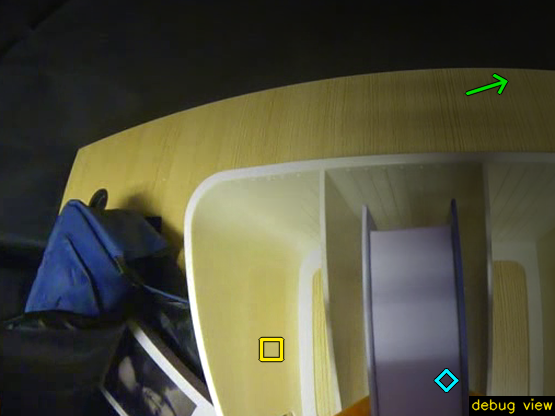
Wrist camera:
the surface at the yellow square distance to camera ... 0.280m
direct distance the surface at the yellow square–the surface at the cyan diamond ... 0.201m
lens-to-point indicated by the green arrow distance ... 0.312m
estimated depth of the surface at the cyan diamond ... 0.102m
